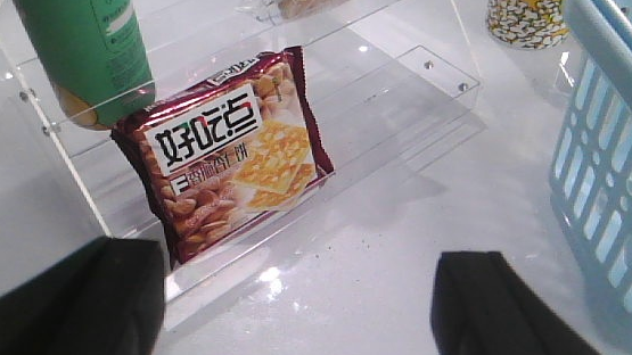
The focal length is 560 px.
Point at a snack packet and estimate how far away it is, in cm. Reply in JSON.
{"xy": [227, 153], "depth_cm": 38.4}
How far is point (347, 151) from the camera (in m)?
0.50
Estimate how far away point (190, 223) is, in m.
0.39
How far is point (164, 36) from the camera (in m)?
0.63
